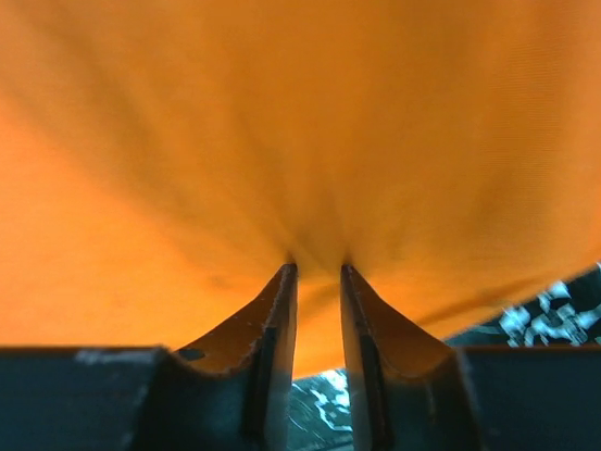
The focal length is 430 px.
Q1. Please tell me the depth of the orange cloth seen at (297, 97) as seen from the camera. In cm, please. Answer in a sentence.
A1. The camera is separated from the orange cloth seen at (297, 97) by 11.4 cm.

Q2. Estimate the distance that separates the orange cloth seen at (297, 97) and point (570, 188). In cm, please. Answer in a sentence.
A2. The vector from the orange cloth seen at (297, 97) to point (570, 188) has a length of 8.6 cm.

Q3. Is it the case that point (198, 253) is closer to the camera than point (263, 109)?
A3. no

Q4. How far apart, point to point, are point (207, 141) and point (375, 128) in cm? Answer in a sentence.
A4. From point (207, 141) to point (375, 128) it is 4.8 cm.

Q5. I'm trying to figure out if point (207, 141) or point (142, 265) is closer to the camera. Which? Answer in a sentence.
A5. Out of point (207, 141) and point (142, 265), closest to the camera is point (207, 141).

Q6. Range to point (375, 128) in cm? Answer in a sentence.
A6. The estimated depth of point (375, 128) from the camera is 11.8 cm.

Q7. what is distance of point (64, 180) to the camera
In cm, please. Answer in a sentence.
A7. Looking through the camera, point (64, 180) is about 13.5 cm away.

